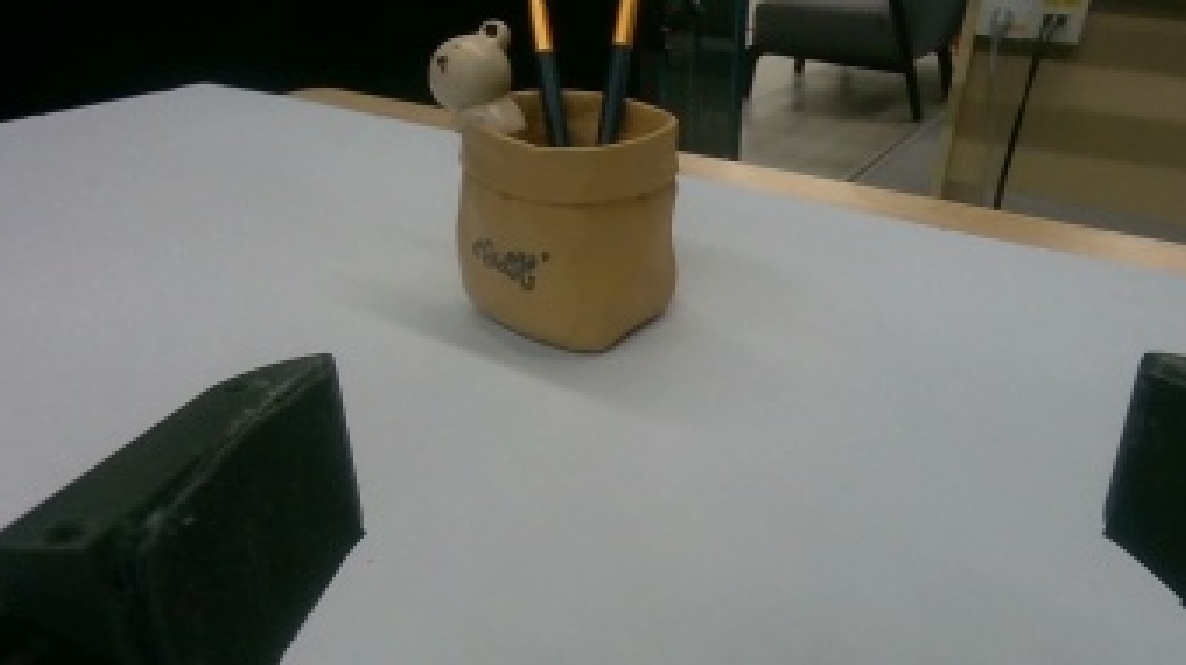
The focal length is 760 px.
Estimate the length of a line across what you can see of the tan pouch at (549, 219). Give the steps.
Physical span ≈ 7.7 cm
Endpoints: (459, 217), (669, 223)
Apparent span = √((669 - 459)² + (223 - 217)²) = 210 px
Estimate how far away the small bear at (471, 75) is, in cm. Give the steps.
Physical span ≈ 2.8 cm
Endpoints: (465, 36), (479, 122)
Apparent span = √((479 - 465)² + (122 - 36)²) = 87 px
Distance = focal length · physical span / apparent span = 760 · 2.8 / 87 = 24.5 cm
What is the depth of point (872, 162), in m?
2.73
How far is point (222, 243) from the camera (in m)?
0.36
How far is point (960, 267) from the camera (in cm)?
35.1
